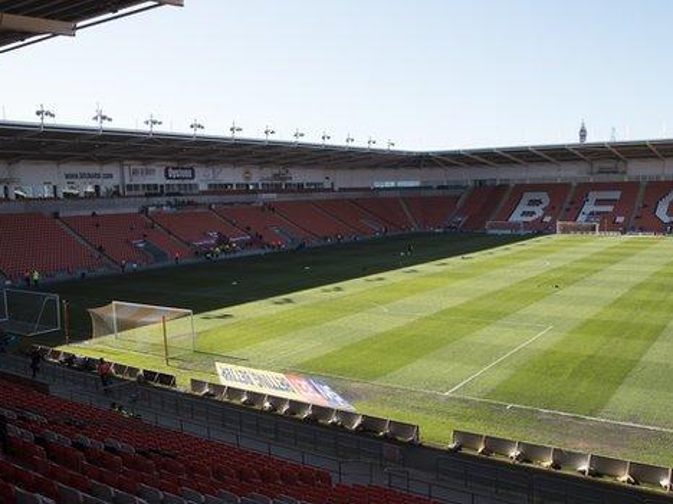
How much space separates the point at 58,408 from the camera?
16.8 meters

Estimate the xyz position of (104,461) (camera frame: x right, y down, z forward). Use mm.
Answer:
(-3979, 3598, 11468)

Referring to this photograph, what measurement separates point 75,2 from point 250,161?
57.0 meters

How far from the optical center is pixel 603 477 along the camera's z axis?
15042mm

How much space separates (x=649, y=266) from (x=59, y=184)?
47679 millimetres

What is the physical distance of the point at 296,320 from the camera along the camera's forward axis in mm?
31923

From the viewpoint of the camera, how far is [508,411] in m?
19.5

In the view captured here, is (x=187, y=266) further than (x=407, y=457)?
Yes

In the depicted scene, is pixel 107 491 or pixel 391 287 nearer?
pixel 107 491

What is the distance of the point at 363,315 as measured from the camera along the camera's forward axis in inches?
1289

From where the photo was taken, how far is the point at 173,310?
91.0 ft

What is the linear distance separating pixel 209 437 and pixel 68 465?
658cm

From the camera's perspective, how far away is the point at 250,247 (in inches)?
2482

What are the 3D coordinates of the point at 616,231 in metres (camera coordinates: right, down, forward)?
(30.47, -2.19, 72.04)

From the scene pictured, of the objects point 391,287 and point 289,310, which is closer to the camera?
point 289,310

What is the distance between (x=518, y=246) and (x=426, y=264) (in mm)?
15653

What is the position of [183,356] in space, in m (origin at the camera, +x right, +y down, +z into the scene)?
(-6.08, 4.17, 26.55)

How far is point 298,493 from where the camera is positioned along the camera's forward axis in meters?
11.4

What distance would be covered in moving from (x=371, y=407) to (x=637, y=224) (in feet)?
201

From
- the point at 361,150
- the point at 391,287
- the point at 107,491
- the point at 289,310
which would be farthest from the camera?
the point at 361,150

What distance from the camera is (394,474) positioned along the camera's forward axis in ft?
49.7

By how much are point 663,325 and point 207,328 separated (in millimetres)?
20428

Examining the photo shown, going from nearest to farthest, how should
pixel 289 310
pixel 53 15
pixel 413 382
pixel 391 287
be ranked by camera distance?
pixel 53 15 < pixel 413 382 < pixel 289 310 < pixel 391 287
